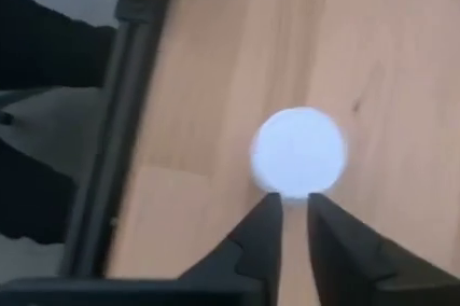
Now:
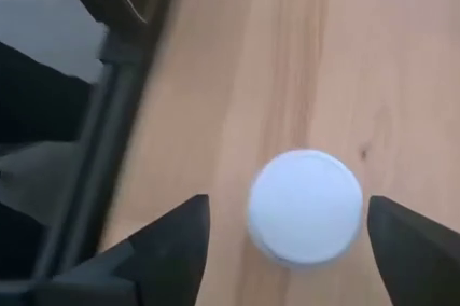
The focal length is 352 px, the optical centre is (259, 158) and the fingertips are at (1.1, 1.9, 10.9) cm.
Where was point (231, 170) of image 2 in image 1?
[237, 123]
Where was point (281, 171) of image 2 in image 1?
[282, 127]
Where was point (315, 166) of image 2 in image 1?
[309, 124]
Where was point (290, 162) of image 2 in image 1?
[288, 119]
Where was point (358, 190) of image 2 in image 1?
[342, 146]
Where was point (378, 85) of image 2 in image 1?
[374, 44]
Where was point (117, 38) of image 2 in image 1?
out of view
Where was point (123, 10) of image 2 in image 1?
out of view
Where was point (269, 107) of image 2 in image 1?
[273, 65]
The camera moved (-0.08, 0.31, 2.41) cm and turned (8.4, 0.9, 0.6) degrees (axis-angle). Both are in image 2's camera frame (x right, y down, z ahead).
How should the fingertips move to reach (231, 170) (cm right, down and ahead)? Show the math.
In image 1: (237, 123)
Lens distortion: small
With the camera's turn undone = (237, 123) rotated by (-8.4, -0.9, -0.6) degrees = (231, 175)
Parallax in y = 175 - 170 = 5 px, too small to triangulate
Depth ≈ 18.5 cm
Right of the camera = (x - centre x) * depth / focal length = (231 - 259) * 18.5 / 352 = -1.5 cm
Down from the camera = (y - centre y) * depth / focal length = (170 - 158) * 18.5 / 352 = 0.6 cm
From the fingertips = (right, down, depth) - fingertips = (-1.5, 0.6, 18.5) - (1.1, 1.9, 10.9) = (-2.6, -1.3, 7.6) cm
Would the fingertips close on that exact spot? no
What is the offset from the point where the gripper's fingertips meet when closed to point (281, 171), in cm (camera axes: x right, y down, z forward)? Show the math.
In image 1: (282, 127)
Lens distortion: small
With the camera's turn undone = (282, 127) rotated by (-8.4, -0.9, -0.6) degrees = (276, 179)
Parallax in y = 179 - 171 = 8 px, too small to triangulate
Depth ≈ 11.1 cm
Right of the camera = (x - centre x) * depth / focal length = (281 - 259) * 11.1 / 352 = 0.7 cm
Down from the camera = (y - centre y) * depth / focal length = (171 - 158) * 11.1 / 352 = 0.4 cm
From the fingertips = (right, down, depth) - fingertips = (0.7, 0.4, 11.1) - (1.1, 1.9, 10.9) = (-0.4, -1.5, 0.2) cm
Would the fingertips close on that exact spot? maybe
